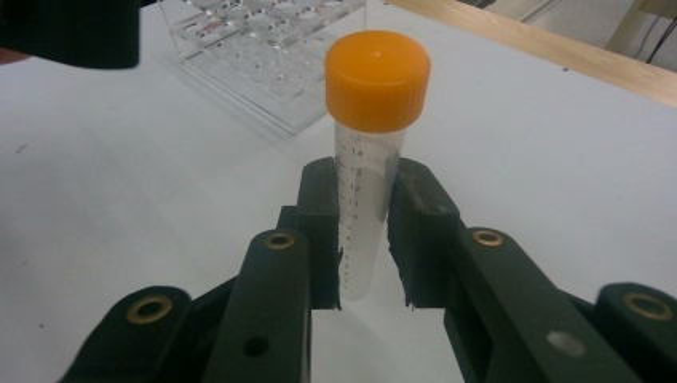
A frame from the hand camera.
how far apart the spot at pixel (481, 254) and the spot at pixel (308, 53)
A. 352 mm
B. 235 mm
B
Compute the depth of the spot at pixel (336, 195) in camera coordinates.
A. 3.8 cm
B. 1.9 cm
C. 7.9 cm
C
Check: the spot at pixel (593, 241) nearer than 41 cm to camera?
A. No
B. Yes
B
